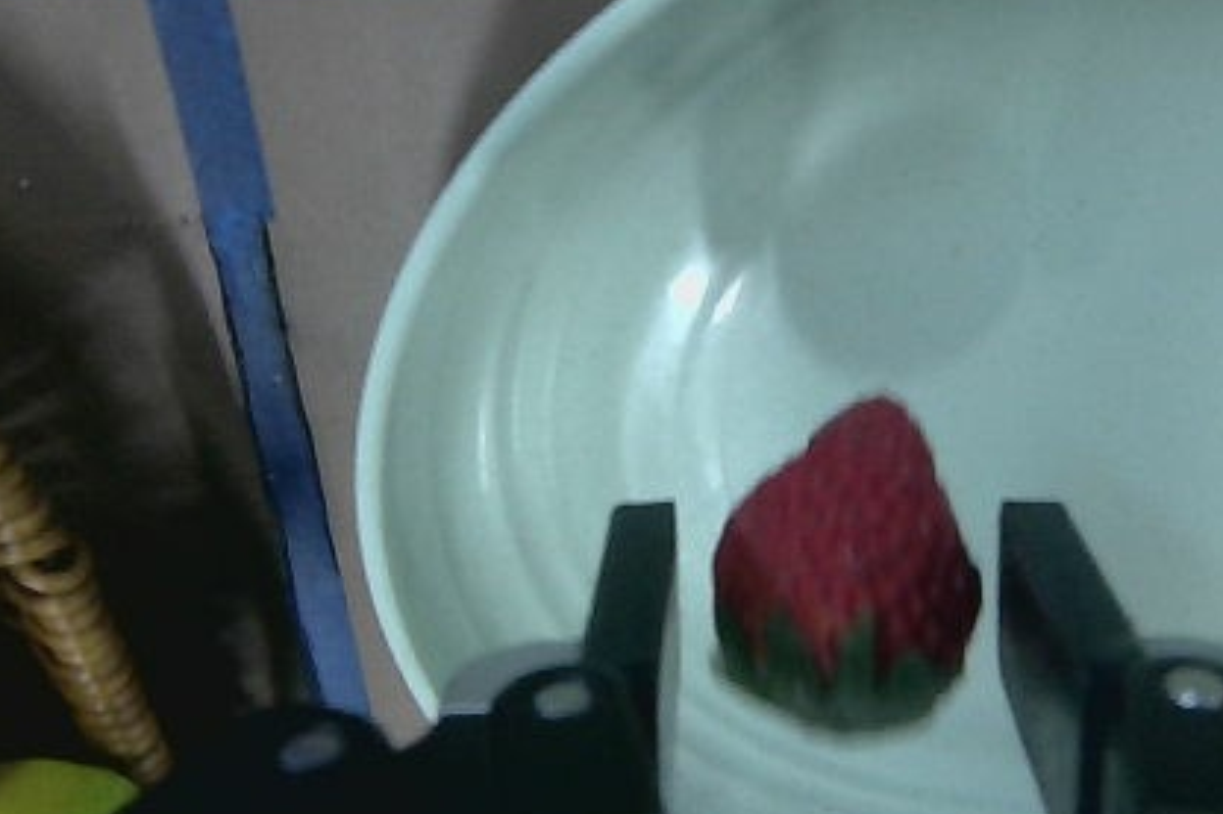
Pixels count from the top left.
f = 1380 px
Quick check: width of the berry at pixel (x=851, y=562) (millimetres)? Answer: 29mm
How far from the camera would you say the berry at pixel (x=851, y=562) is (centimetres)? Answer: 14cm
